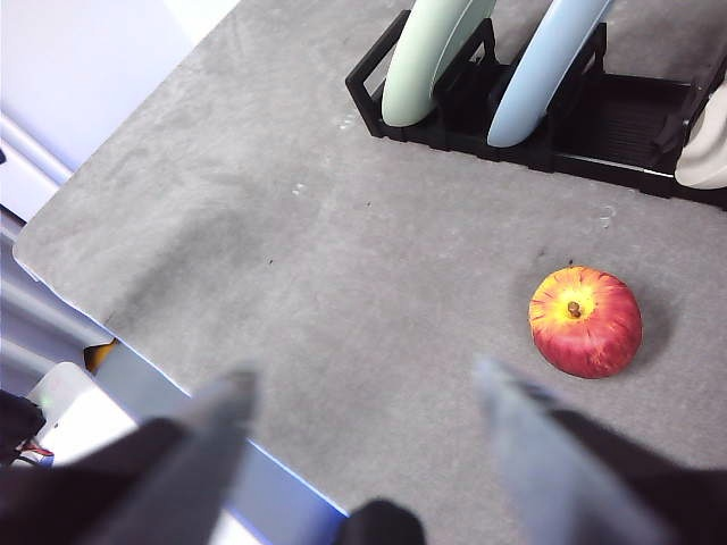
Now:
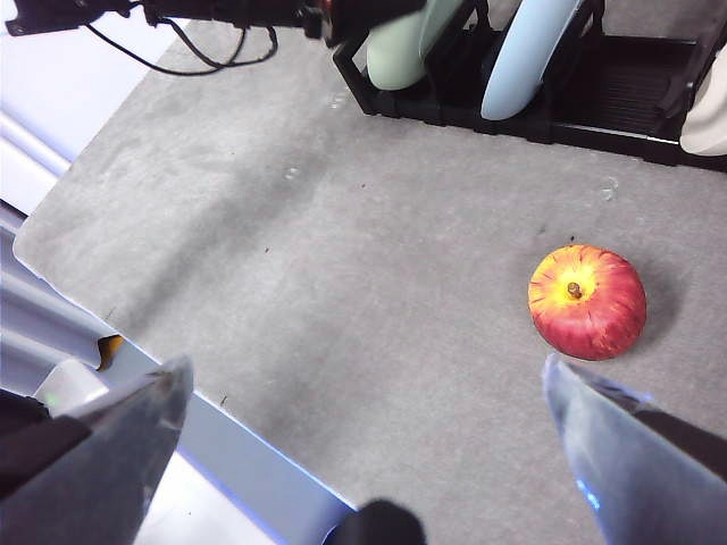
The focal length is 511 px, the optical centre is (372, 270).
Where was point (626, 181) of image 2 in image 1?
[623, 210]
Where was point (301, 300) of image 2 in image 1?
[304, 311]
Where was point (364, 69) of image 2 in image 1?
[374, 94]
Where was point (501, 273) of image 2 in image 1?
[501, 292]
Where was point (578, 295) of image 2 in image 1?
[577, 314]
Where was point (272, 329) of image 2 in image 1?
[273, 339]
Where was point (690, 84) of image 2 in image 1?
[686, 122]
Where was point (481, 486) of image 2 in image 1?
[477, 498]
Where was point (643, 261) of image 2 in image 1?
[638, 286]
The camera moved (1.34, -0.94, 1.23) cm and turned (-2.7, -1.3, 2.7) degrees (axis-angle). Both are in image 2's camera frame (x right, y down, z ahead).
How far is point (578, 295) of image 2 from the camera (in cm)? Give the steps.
In image 1: (577, 314)
Lens distortion: small
With the camera's turn undone = (577, 314) rotated by (2.7, 1.3, -2.7) degrees = (591, 280)
Disparity in y = 280 - 295 = -15 px
Pixels from centre = 280 - 270 = 10 px
Depth = (focal length * move down - pixels from centre * move ahead) / disparity = (511 * (-0.94) - 10 * 1.23) / (-15) = (-480.34 - 12.3) / (-15) = -492.64 / (-15) = 32.8 cm
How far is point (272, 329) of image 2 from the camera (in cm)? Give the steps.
In image 1: (273, 339)
Lens distortion: small
With the camera's turn undone = (273, 339) rotated by (2.7, 1.3, -2.7) degrees = (288, 319)
Disparity in x = 288 - 272 = 16 px
Pixels from centre = 288 - 372 = -84 px
Depth = (focal length * move right - pixels from centre * move ahead) / disparity = (511 * 1.34 - (-84) * 1.23) / 16 = (684.74 - (-103.32)) / 16 = 788.06 / 16 = 49.3 cm
